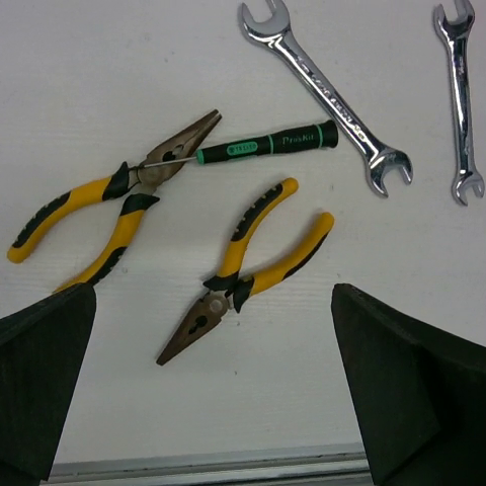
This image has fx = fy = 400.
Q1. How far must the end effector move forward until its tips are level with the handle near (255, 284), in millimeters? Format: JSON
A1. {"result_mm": 74}

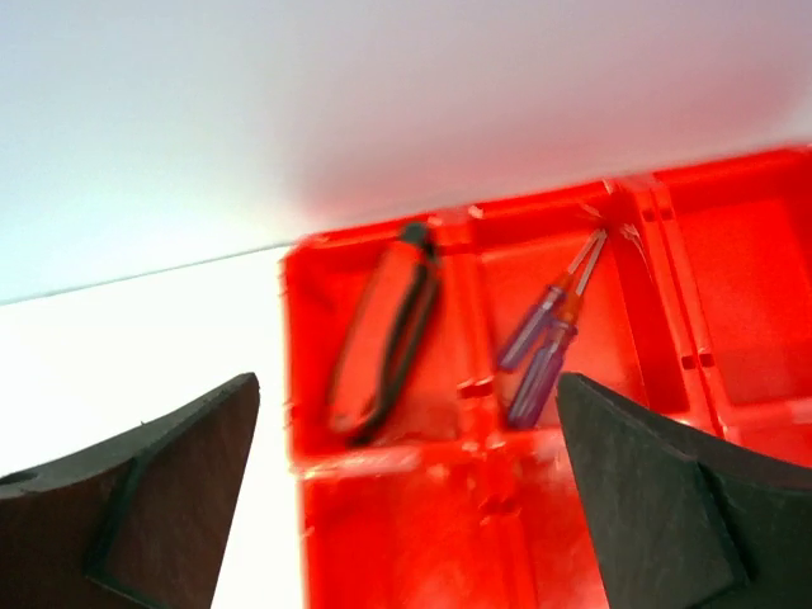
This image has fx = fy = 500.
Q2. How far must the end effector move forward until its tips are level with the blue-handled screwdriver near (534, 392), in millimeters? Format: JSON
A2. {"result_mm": 102}

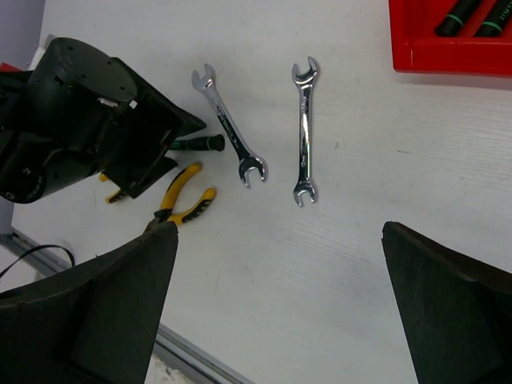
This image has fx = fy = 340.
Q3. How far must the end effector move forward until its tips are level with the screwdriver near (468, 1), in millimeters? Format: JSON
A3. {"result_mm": 194}

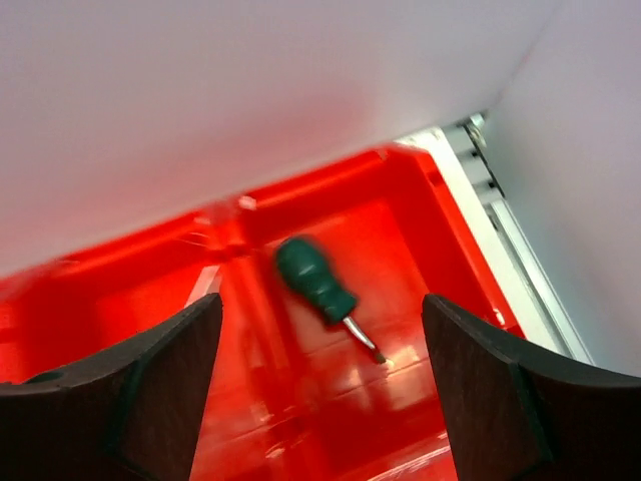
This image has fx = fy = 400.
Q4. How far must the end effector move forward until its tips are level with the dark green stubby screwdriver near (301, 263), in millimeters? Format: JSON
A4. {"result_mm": 76}

